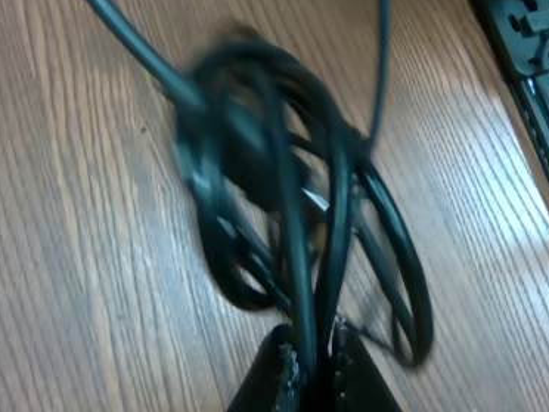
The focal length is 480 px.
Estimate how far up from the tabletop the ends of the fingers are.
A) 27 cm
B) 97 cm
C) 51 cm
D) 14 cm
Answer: A
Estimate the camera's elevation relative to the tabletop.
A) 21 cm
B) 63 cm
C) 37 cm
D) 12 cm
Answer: C
